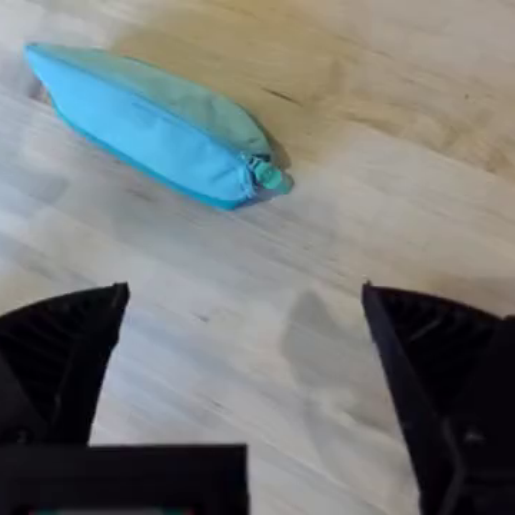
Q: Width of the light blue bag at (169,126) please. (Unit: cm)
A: roughly 8.5 centimetres
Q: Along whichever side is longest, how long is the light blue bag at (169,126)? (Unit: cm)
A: 24.4 centimetres, roughly.
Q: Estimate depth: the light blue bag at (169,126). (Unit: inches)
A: About 16.0 inches.
